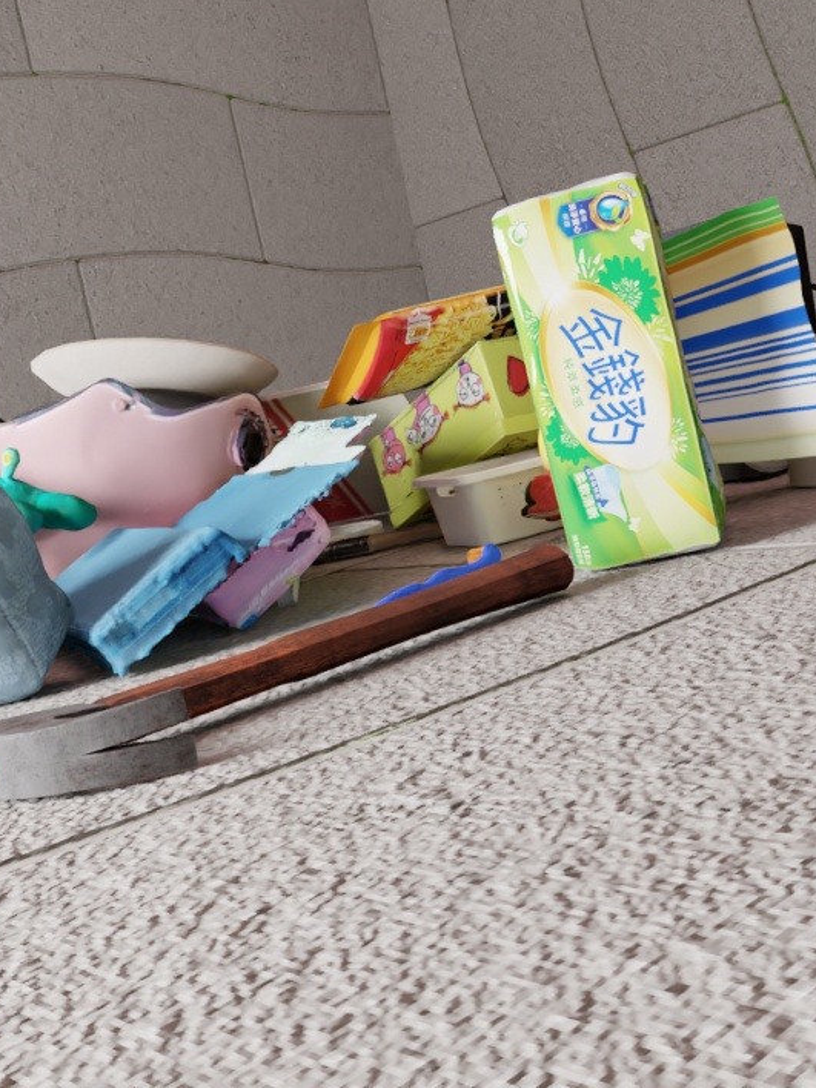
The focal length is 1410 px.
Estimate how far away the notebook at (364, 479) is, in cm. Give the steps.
Endpoints: (262, 398), (408, 398)
Physical size ≈ 12.6 cm
Apparent size = 408 − 262 = 146 px
Depth = focal length × physical size / apparent size = 1410 × 12.6 / 146 = 121.7 cm
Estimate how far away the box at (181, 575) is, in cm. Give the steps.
Endpoints: (105, 664), (357, 461)
Physical size ≈ 18.9 cm
Apparent size = √((357 − 105)² + (664 − 461)²) = 324 px
Depth = focal length × physical size / apparent size = 1410 × 18.9 / 324 = 82.2 cm
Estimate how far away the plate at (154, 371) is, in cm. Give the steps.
Endpoints: (30, 366), (277, 369)
Physical size ≈ 19.1 cm
Apparent size = √((277 − 30)² + (369 − 366)²) = 247 px
Depth = focal length × physical size / apparent size = 1410 × 19.1 / 247 = 109.0 cm
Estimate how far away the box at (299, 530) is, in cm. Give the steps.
Endpoints: (322, 419), (242, 628)
Physical size ≈ 14.1 cm
Apparent size = √((322 − 242)² + (628 − 419)²) = 224 px
Depth = focal length × physical size / apparent size = 1410 × 14.1 / 224 = 88.8 cm
